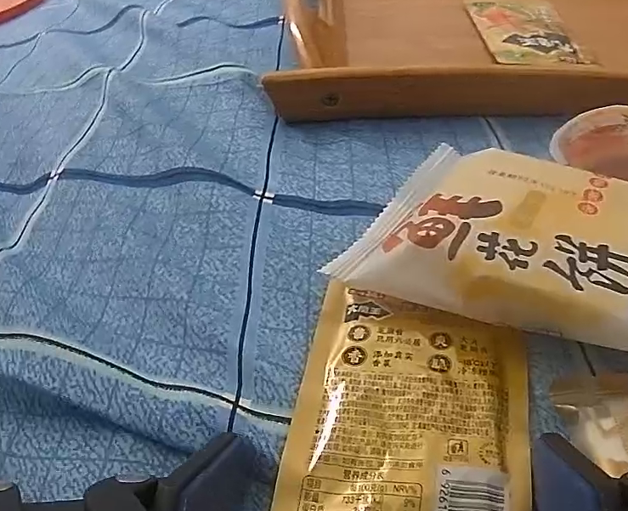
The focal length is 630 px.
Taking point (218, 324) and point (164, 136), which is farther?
point (164, 136)

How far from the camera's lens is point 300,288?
0.21m

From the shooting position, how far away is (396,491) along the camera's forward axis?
0.15 m

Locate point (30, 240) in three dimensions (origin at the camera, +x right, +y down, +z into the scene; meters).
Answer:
(-0.117, -0.008, 0.244)

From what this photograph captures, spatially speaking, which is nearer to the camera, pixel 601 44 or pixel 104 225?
pixel 104 225

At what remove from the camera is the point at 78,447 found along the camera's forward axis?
16.5 centimetres

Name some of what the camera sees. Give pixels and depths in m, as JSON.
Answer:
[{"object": "pale yellow biscuit bag", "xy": [533, 260], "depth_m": 0.178}, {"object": "long gold foil packet", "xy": [397, 464], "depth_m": 0.152}, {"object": "blue checked bedspread", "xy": [14, 235], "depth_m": 0.247}]

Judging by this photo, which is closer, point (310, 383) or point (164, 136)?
point (310, 383)

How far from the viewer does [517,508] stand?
0.14m

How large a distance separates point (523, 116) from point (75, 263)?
0.22 metres

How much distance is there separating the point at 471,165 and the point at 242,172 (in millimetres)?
98

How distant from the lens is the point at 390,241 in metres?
0.20

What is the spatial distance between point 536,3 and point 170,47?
257 millimetres

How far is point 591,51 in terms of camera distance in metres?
0.35

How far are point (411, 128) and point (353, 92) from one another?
33mm

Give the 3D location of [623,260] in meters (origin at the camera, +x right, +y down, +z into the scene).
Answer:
(0.093, 0.001, 0.176)

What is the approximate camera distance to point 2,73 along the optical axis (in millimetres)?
405

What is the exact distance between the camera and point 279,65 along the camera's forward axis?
0.36 meters
